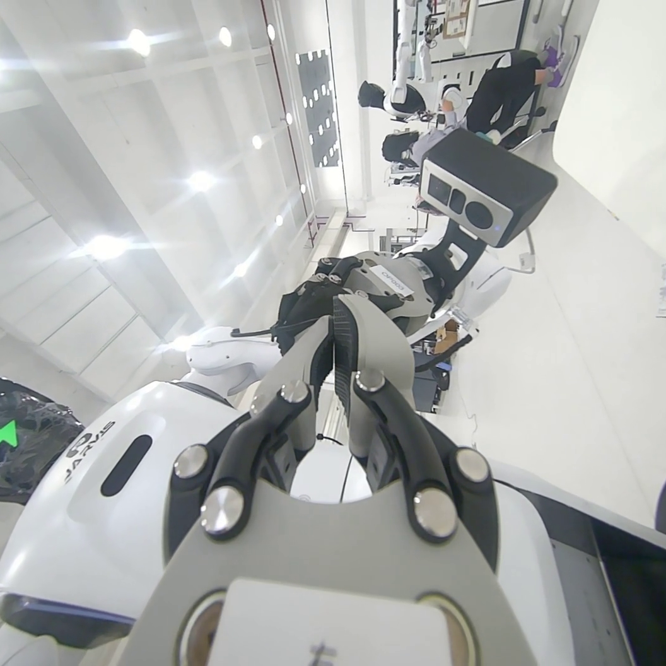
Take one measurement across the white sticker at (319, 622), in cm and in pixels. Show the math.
True size ≈ 3.5 cm
Opposite edges: (219, 622), (446, 622)
Size in the image = 446 − 219 = 227 px
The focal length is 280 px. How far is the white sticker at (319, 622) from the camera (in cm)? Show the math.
Depth = focal length × true size / size in the image = 280 × 3.5 / 227 = 4.3 cm
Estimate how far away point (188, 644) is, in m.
0.043
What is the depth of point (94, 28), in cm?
264.0
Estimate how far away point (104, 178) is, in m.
2.885
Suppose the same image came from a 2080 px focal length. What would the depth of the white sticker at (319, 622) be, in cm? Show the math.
Depth = focal length × true size / size in the image = 2080 × 3.5 / 227 = 32.1 cm
